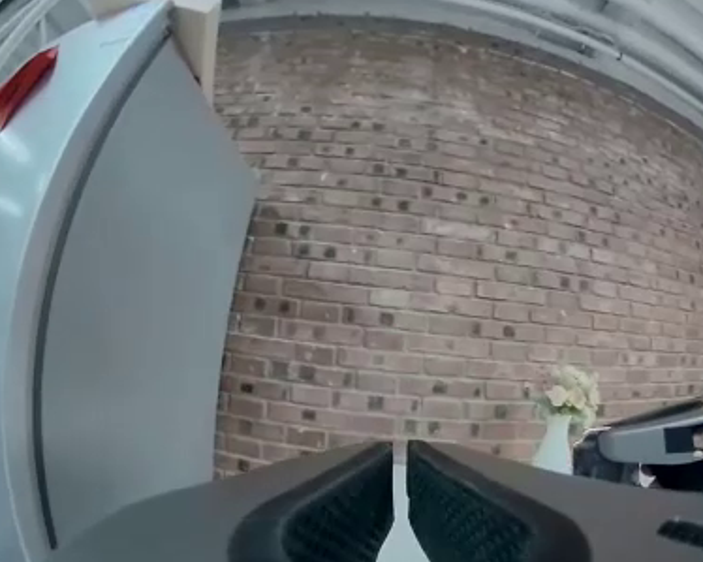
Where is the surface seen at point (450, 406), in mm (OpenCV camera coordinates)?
(276, 362, 729)

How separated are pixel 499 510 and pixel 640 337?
1211 mm

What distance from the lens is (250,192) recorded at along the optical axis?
81.2cm

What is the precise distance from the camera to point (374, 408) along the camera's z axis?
0.748 metres

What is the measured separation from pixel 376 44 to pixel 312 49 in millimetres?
284

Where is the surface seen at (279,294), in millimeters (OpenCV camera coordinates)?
(-217, 38, 850)

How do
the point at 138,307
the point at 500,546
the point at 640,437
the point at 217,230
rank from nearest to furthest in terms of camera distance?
the point at 500,546
the point at 640,437
the point at 138,307
the point at 217,230

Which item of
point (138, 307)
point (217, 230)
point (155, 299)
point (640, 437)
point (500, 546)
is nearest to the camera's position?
point (500, 546)

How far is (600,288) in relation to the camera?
2.501ft

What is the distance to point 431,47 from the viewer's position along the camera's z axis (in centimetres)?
107.1

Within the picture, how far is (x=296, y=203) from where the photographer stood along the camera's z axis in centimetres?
91.6

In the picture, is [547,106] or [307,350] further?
[547,106]

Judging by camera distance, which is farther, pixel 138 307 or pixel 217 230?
pixel 217 230

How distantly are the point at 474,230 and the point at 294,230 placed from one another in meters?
0.571

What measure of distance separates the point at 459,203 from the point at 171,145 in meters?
0.790

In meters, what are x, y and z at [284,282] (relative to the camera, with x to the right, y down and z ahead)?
(-0.201, 0.005, 0.857)

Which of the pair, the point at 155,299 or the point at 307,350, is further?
the point at 307,350

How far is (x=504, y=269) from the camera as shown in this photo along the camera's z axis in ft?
2.652

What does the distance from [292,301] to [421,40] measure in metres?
1.301

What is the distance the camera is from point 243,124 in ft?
3.350

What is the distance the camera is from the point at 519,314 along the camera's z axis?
771mm

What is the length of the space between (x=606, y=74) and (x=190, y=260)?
6.881ft

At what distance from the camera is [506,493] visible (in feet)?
0.169
